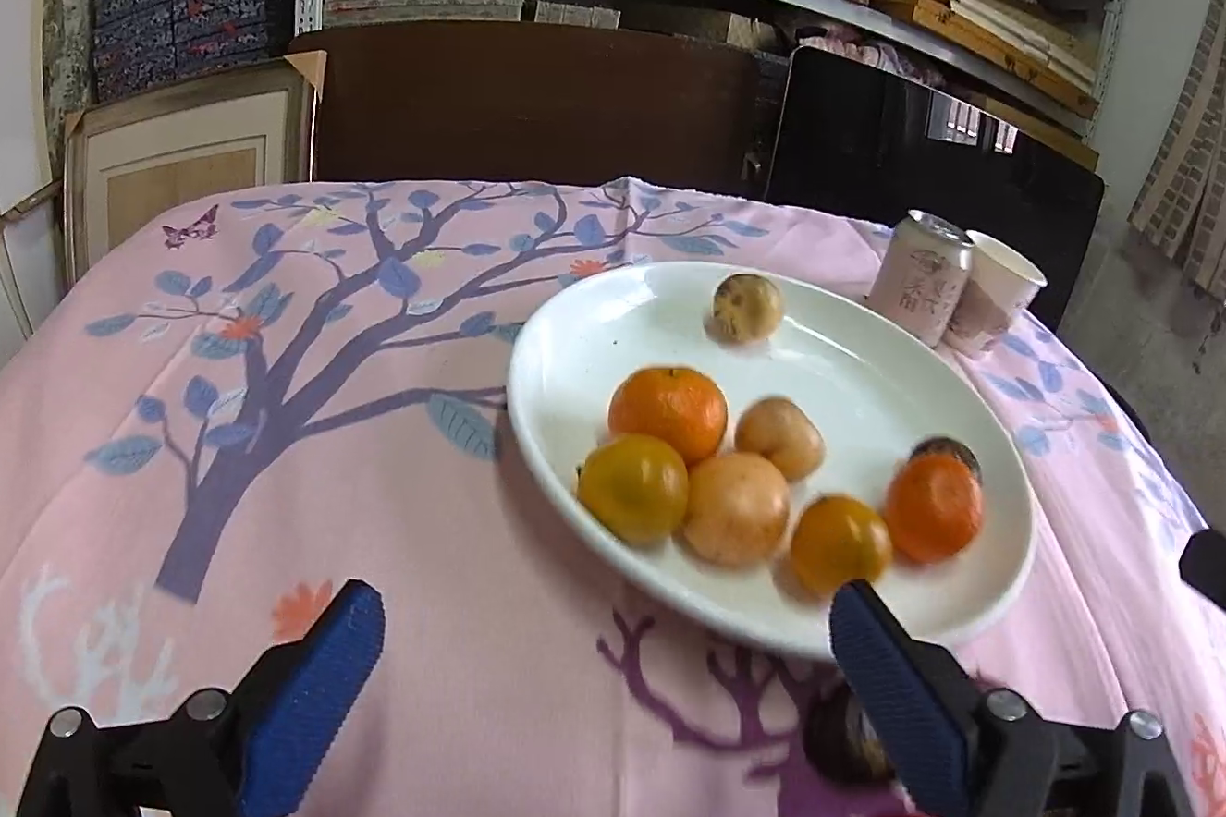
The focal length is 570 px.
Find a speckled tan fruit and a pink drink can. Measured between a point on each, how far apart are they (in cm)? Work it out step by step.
Speckled tan fruit: at (746, 307), depth ≈ 30.8 cm
Pink drink can: at (925, 274), depth ≈ 33.8 cm
Difference across the image ≈ 14.6 cm
Depth difference = 33.8 - 30.8 = 3.0 cm
Total distance = √(difference across the image² + depth difference²) = √(14.6² + 3.0²) = 14.9 cm
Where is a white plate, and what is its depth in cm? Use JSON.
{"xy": [874, 367], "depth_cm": 31.6}
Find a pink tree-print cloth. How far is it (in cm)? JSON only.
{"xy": [245, 422], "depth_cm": 23.0}
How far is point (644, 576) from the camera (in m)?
0.163
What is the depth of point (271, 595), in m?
0.172
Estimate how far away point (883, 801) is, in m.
0.144
